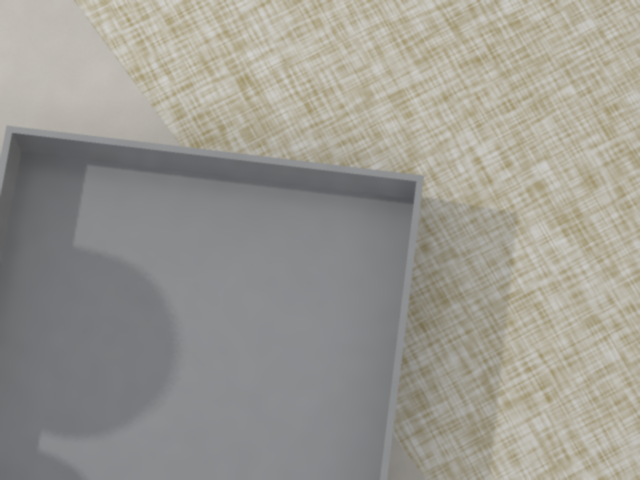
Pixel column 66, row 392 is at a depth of 82.8 centimeters.
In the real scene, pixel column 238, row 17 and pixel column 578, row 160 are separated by 16.5 centimeters, point to point.
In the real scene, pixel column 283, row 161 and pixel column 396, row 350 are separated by 9.5 centimeters, point to point.
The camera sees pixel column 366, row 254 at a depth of 84.3 centimeters.
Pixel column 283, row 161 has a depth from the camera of 82.9 centimeters.
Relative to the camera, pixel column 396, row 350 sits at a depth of 80.5 centimeters.
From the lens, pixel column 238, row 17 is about 87.9 centimeters away.
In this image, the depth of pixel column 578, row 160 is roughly 85.8 centimeters.
